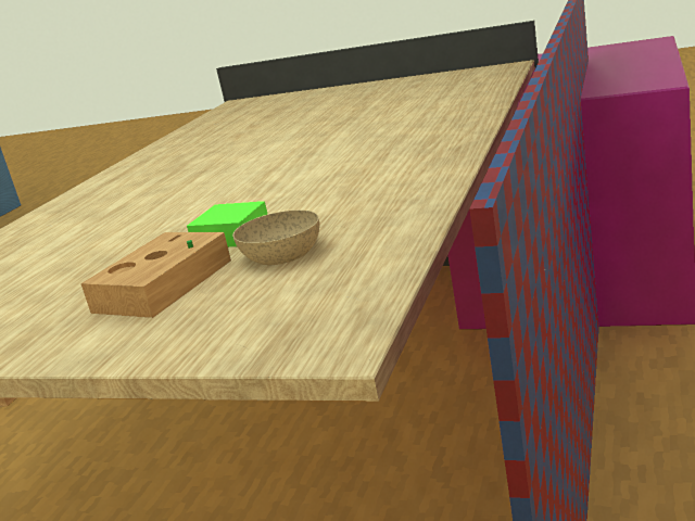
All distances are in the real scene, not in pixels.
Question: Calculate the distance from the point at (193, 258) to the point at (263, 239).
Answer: Around 135 mm.

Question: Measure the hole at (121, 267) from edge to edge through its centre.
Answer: Around 39 mm.

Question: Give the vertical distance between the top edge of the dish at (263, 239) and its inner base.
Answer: Around 42 mm.

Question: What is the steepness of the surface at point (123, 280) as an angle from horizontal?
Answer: Around 2°.

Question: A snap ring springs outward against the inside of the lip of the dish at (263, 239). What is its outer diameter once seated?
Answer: Around 125 mm.

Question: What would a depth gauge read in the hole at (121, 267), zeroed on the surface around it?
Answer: Around 7 mm.

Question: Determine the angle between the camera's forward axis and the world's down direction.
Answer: Around 68°.

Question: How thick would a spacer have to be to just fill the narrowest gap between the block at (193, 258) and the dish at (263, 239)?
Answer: Around 15 mm.

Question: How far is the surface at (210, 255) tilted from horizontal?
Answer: Around 90°.

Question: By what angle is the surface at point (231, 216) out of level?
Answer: Around 0°.

